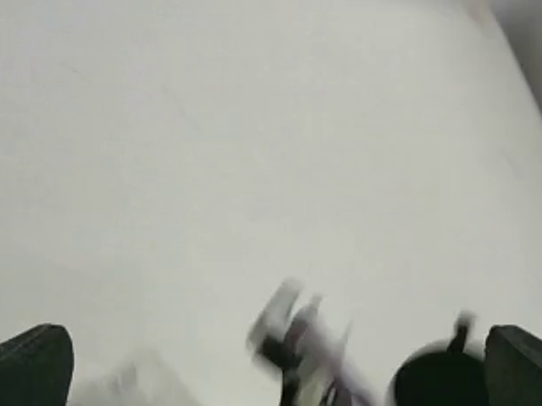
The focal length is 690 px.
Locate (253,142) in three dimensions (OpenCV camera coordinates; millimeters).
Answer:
(-16, -57, 669)

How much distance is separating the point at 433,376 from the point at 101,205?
0.34 metres

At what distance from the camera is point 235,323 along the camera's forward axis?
22.27 inches

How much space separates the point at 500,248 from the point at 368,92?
22.7 cm

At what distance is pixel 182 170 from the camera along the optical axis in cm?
61.6

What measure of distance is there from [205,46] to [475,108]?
357 mm

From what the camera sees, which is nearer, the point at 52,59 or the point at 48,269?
the point at 48,269

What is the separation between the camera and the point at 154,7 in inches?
27.31

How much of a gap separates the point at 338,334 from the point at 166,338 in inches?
6.24

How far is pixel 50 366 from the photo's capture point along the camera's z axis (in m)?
0.14

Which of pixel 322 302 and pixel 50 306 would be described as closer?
pixel 50 306

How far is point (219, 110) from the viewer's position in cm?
66.9

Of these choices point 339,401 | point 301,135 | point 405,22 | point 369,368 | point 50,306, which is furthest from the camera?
point 405,22

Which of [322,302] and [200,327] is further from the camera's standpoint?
[322,302]

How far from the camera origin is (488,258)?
0.74 metres

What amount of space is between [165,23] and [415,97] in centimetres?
30.2

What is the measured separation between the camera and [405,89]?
810 mm

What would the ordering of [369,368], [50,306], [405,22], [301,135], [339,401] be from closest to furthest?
[339,401]
[50,306]
[369,368]
[301,135]
[405,22]

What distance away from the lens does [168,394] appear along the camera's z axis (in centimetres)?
51.3

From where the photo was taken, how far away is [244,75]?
0.70 metres

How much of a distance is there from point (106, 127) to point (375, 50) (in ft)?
1.18

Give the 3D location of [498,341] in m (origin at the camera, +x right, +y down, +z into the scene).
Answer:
(0.046, 0.028, 0.136)

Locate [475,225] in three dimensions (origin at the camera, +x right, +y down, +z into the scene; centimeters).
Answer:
(22.7, 2.5, 75.4)
